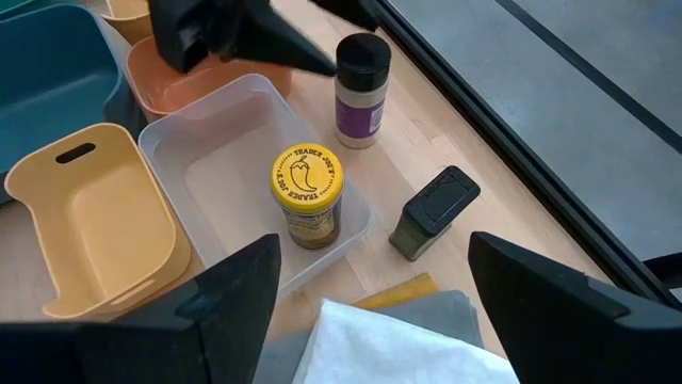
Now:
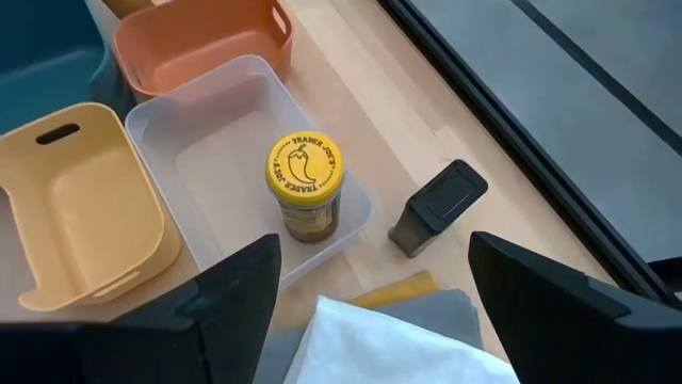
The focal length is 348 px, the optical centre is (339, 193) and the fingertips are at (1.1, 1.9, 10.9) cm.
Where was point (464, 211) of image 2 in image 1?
[459, 214]
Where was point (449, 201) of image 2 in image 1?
[443, 204]
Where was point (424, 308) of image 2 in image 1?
[425, 309]
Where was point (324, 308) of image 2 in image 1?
[328, 311]
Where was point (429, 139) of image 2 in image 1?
[426, 147]
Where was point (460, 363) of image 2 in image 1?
[461, 361]
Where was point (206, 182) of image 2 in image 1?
[213, 194]
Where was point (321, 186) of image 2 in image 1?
[321, 193]
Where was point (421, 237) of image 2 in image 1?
[419, 240]
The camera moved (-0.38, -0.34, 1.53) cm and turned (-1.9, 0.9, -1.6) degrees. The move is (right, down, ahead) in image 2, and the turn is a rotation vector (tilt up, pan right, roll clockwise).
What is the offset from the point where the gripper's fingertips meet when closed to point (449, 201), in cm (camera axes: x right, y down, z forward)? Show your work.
In image 1: (443, 204)
Lens distortion: small
With the camera's turn undone = (443, 204) rotated by (1.9, -0.9, 1.6) degrees = (437, 195)
Disparity in x = 437 - 449 = -12 px
Pixels from centre = 437 - 339 = 98 px
Depth = (focal length * move right - pixels from centre * move ahead) / disparity = (348 * (-0.38) - 98 * 1.53) / (-12) = (-132.24 - 149.94) / (-12) = -282.18 / (-12) = 23.5 cm
Right of the camera = (x - centre x) * depth / focal length = (449 - 339) * 23.5 / 348 = 7.4 cm
Down from the camera = (y - centre y) * depth / focal length = (201 - 193) * 23.5 / 348 = 0.5 cm
Offset = (right, down, depth) - fingertips = (7.4, 0.5, 23.5) - (1.1, 1.9, 10.9) = (6.3, -1.4, 12.6) cm
Between the fingers? no
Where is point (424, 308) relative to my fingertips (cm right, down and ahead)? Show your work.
In image 1: (425, 309)
Lens distortion: small, but there's too little parallax to triangulate reliably
Depth by eye ≈ 27.1 cm
Right of the camera ≈ 6.7 cm
Down from the camera ≈ 9.1 cm
Offset = (right, down, depth) - fingertips = (6.7, 9.1, 27.1) - (1.1, 1.9, 10.9) = (5.6, 7.2, 16.2) cm
Between the fingers? no
